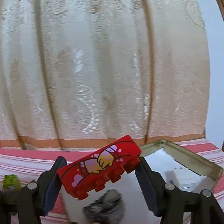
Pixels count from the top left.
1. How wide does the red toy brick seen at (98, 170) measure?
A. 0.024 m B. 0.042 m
A
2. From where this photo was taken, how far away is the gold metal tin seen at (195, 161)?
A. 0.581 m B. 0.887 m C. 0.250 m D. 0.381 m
C
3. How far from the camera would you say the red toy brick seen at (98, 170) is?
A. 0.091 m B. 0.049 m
A
